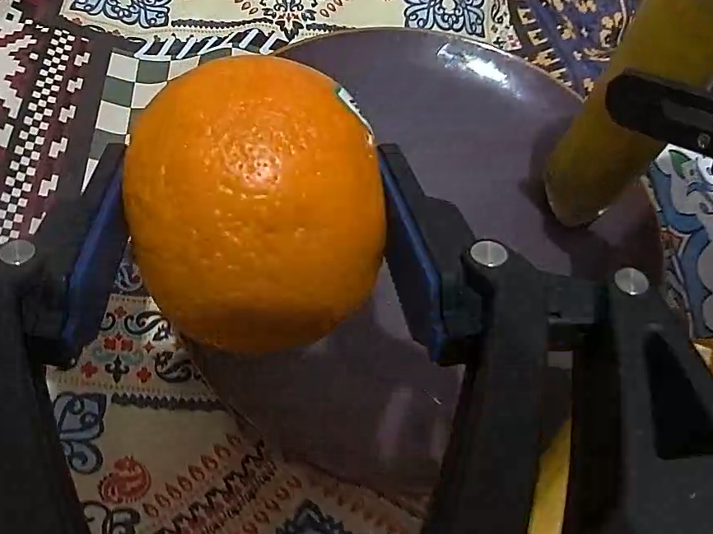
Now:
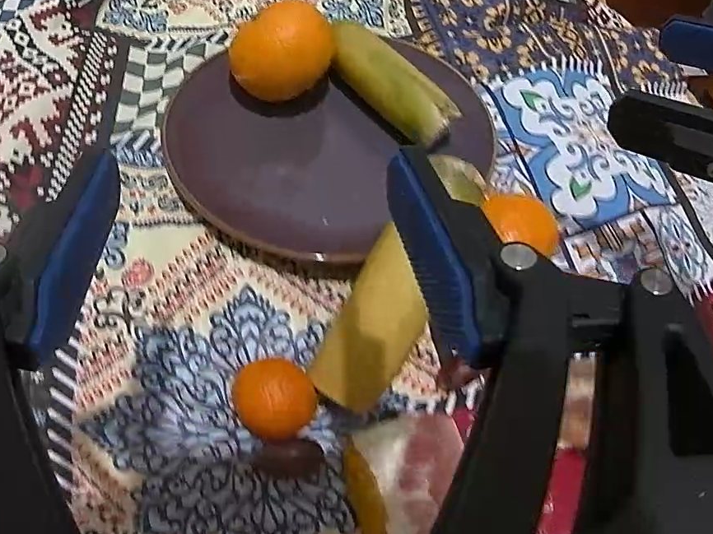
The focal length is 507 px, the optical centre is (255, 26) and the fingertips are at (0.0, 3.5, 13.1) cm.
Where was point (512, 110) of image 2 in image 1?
[662, 179]
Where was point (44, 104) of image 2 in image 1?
out of view
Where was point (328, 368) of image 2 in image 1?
out of view
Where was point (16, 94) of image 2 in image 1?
out of view
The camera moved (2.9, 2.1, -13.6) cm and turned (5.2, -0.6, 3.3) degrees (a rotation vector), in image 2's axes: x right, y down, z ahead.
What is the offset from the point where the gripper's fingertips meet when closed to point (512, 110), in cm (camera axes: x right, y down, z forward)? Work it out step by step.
In image 1: (662, 179)
Lens distortion: too large to triangulate
Estimated depth ≈ 30.0 cm
Right of the camera ≈ 16.9 cm
Down from the camera ≈ 5.6 cm
From the fingertips = (right, down, depth) - fingertips = (16.9, 5.6, 30.0) - (0.0, 3.5, 13.1) = (16.9, 2.1, 16.9) cm
Would the fingertips close on that exact spot? no
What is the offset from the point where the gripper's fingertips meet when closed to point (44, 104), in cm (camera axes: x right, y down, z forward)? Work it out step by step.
In image 1: out of view, so can't triangulate
Estimated depth ≈ 28.5 cm
Right of the camera ≈ -12.8 cm
Down from the camera ≈ 4.8 cm
From the fingertips = (right, down, depth) - fingertips = (-12.8, 4.8, 28.5) - (0.0, 3.5, 13.1) = (-12.8, 1.3, 15.4) cm
Would the fingertips close on that exact spot? no
